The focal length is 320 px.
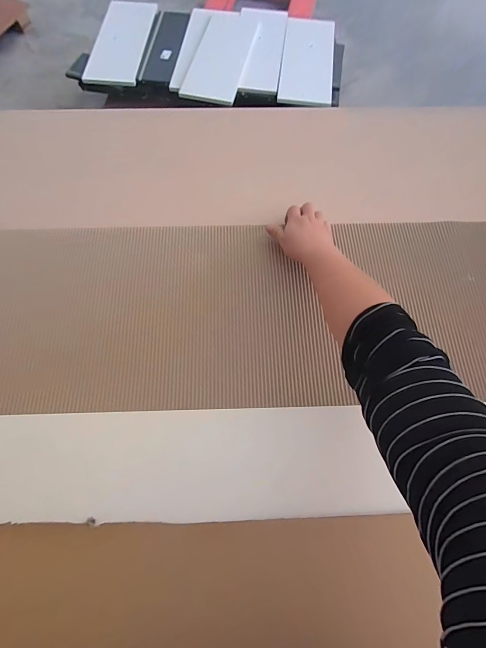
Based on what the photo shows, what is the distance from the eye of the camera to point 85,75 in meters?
1.39

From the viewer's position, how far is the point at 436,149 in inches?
35.26

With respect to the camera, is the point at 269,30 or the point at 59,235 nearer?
the point at 59,235

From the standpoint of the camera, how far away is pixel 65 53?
1740 mm

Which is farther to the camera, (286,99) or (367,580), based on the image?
(286,99)

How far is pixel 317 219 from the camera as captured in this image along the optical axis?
22.16 inches

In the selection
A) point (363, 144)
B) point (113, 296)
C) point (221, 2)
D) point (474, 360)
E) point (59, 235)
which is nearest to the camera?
point (474, 360)

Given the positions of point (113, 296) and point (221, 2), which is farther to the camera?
point (221, 2)

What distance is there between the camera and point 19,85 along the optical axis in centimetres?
165.2

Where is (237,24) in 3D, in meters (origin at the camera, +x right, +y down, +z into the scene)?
(-0.024, -1.421, 1.529)

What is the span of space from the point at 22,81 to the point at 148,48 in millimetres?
729

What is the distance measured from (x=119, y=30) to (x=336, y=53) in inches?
39.43

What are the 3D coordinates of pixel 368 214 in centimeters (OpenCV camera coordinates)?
(42.2, -36.9, 108.0)

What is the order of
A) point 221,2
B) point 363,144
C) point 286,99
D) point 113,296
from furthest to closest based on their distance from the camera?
point 221,2, point 286,99, point 363,144, point 113,296

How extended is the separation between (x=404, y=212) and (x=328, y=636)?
41.66 inches

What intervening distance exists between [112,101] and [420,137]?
1.38m

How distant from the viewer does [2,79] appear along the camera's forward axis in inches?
65.93

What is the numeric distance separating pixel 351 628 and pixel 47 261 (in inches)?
33.82

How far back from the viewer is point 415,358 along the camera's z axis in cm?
29.3

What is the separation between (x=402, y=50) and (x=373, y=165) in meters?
1.84

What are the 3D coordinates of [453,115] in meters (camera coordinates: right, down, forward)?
(0.544, -0.540, 0.834)

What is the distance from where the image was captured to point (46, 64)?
5.604 ft

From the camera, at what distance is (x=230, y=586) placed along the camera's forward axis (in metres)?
0.41
